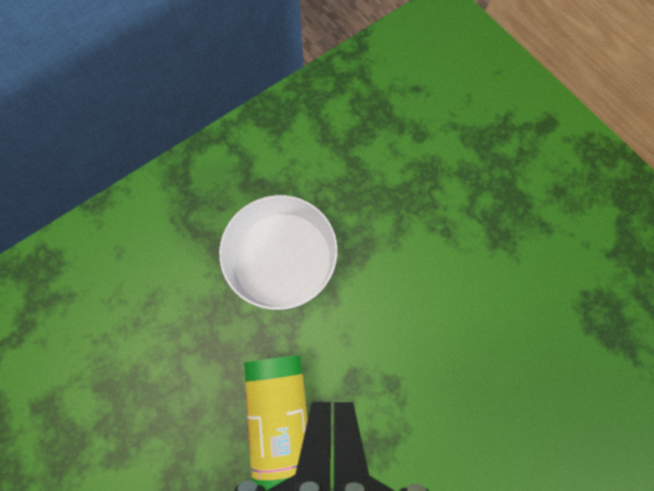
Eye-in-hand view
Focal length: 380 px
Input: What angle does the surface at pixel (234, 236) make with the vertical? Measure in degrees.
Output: 10 deg
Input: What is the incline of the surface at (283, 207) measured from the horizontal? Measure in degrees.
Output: 81 deg
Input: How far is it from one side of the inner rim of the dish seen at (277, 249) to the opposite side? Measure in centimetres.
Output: 10 cm
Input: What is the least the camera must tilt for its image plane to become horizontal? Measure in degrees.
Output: 16 deg
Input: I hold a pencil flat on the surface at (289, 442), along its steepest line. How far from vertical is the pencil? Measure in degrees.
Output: 64 deg
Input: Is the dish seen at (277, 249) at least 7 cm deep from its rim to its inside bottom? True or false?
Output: false
